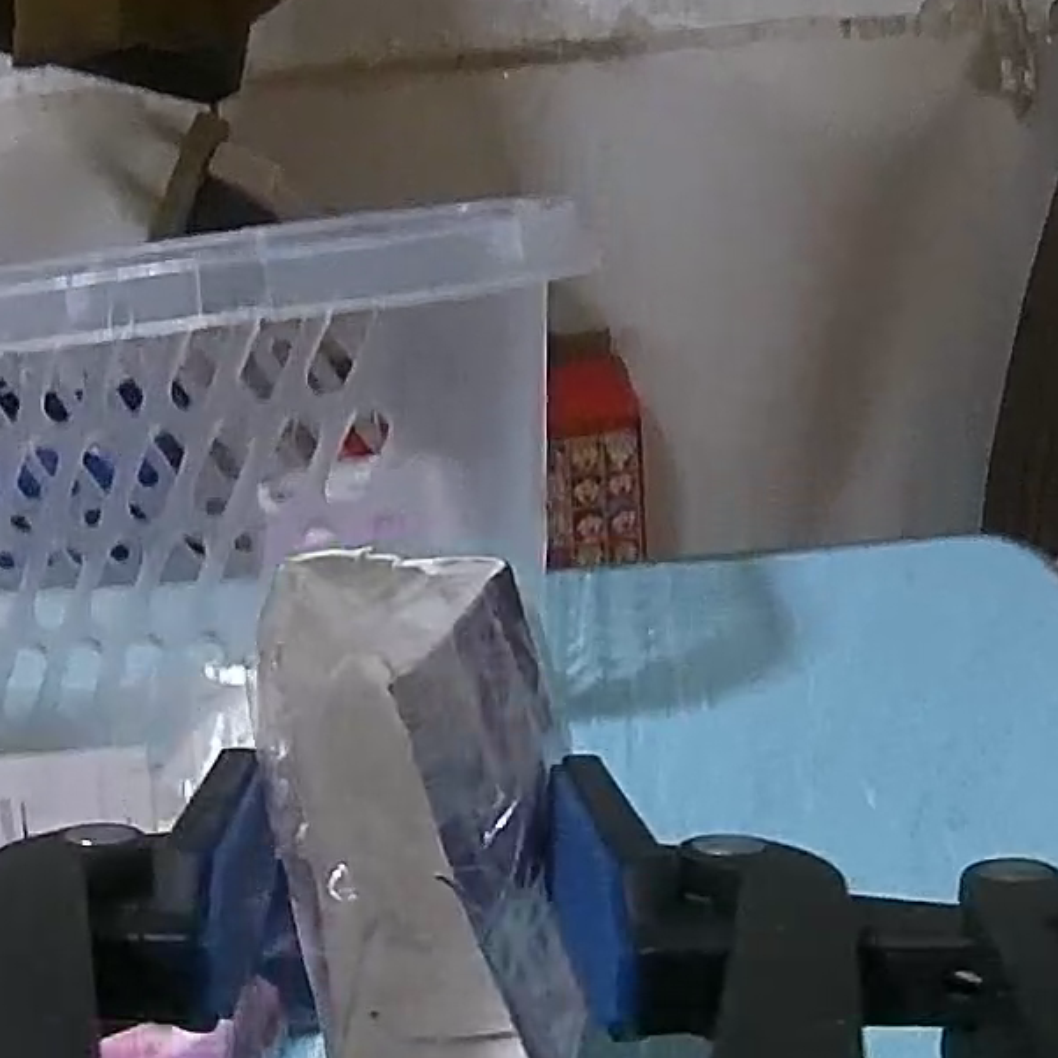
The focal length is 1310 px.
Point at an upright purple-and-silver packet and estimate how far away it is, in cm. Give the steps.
Location: (427, 795)
Edge pixels: (284, 861), (534, 835)
Span in the image = sqrt((534 - 284)^2 + (861 - 835)^2) = 251 px
Physical span: about 2.6 cm
Depth = focal length * physical span / span in the image = 1310 * 2.6 / 251 = 13.6 cm
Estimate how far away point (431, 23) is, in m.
1.07
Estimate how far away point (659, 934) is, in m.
0.10
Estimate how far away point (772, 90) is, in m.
1.14
